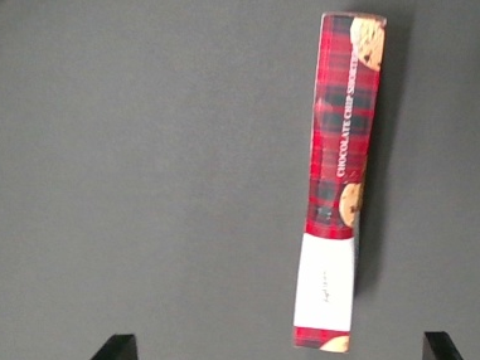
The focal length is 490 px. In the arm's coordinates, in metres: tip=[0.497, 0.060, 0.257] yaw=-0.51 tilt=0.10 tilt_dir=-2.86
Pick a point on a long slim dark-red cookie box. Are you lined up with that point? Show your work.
Long slim dark-red cookie box: pixel (338, 180)
Spot straight below the gripper: (310, 197)
Offset right in the picture ≈ 0.020 m
Offset up in the picture ≈ 0.012 m
Picture right, in the arm's axes = (cos(yaw), sin(yaw)) = (cos(-0.51), sin(-0.51)) = (0.873, -0.488)
Picture up, in the arm's axes = (-sin(yaw), cos(yaw)) = (0.488, 0.873)
Move = offset right × picture right + offset up × picture up = 0.020 × (0.873, -0.488) + 0.012 × (0.488, 0.873) = (0.023, 0.001) m
Goal = tip + move = (0.497, 0.060) + (0.023, 0.001) = (0.520, 0.061) m
Length of the move = √(0.023² + 0.001²) = 0.023 m
Lined up (within 0.02 m)? 0.023 ≥ 0.02, so no
